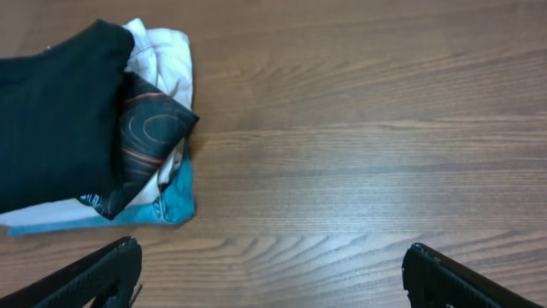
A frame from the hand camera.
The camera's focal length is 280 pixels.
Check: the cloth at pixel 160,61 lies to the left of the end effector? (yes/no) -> yes
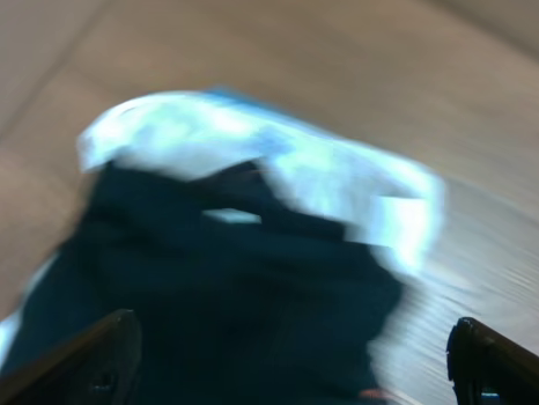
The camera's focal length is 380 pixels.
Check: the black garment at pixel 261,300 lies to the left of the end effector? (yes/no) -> yes
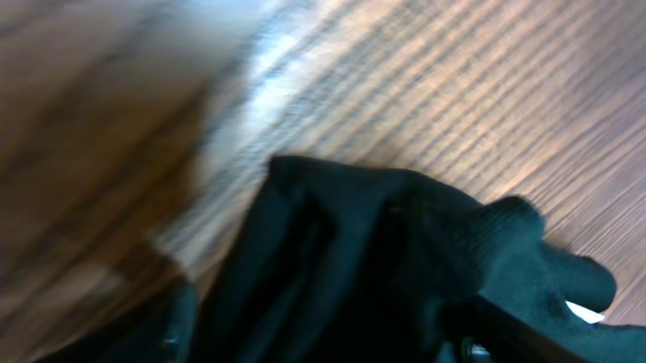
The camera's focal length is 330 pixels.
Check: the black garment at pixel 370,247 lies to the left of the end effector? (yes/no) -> no
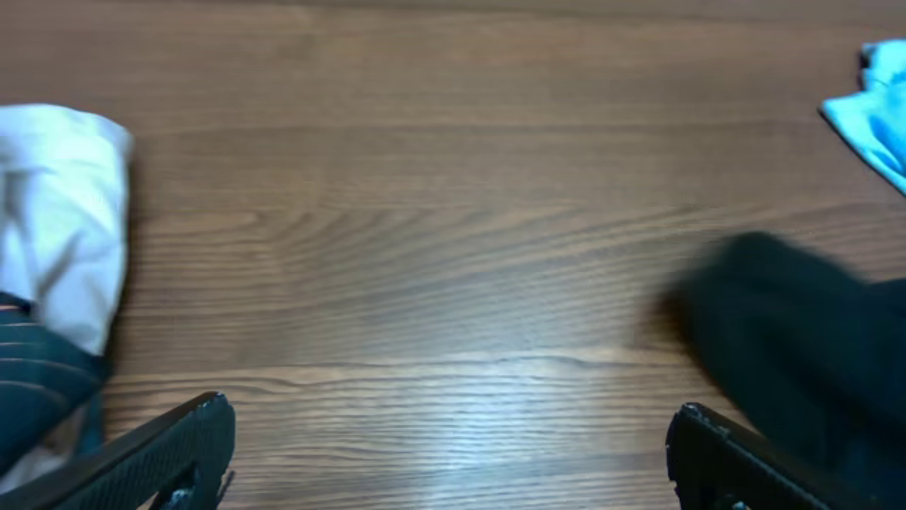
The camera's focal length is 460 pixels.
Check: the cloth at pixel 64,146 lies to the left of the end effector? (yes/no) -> yes
